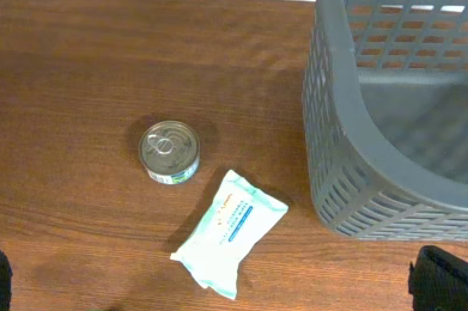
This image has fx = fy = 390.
the mint wipes pack lateral displacement from the fingertips:
Right: 0.9 inches.
end effector lateral offset to the small tin can:
Left: 2.7 inches.
gripper approach distance the small tin can:
14.1 inches.
